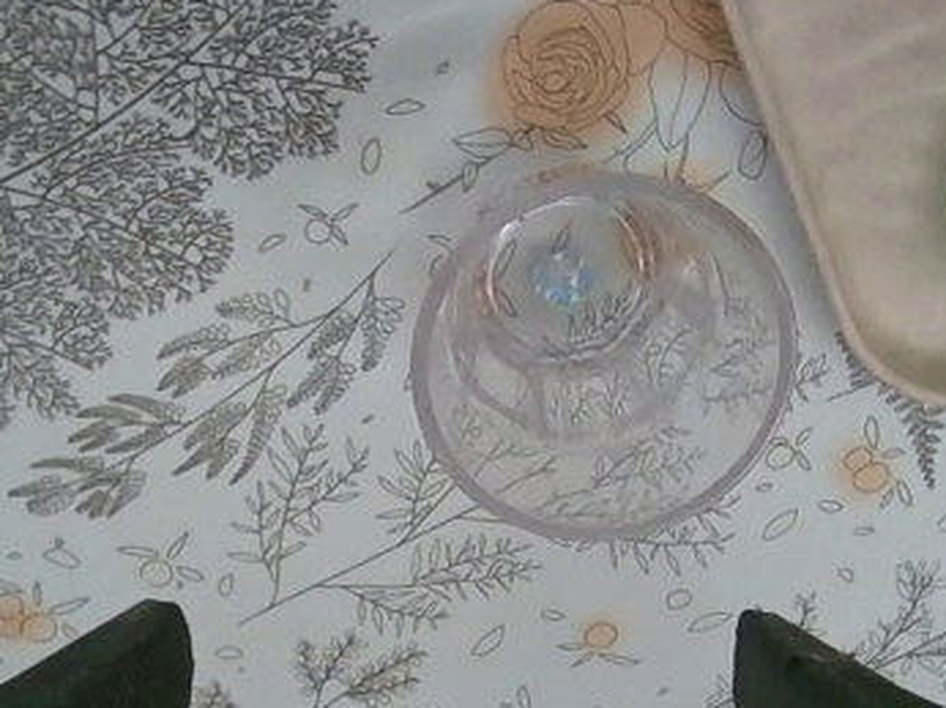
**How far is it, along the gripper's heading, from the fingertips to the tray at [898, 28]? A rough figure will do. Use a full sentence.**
To be level with the tray at [898, 28], the gripper must still advance 13cm.

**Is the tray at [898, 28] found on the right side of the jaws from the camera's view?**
yes

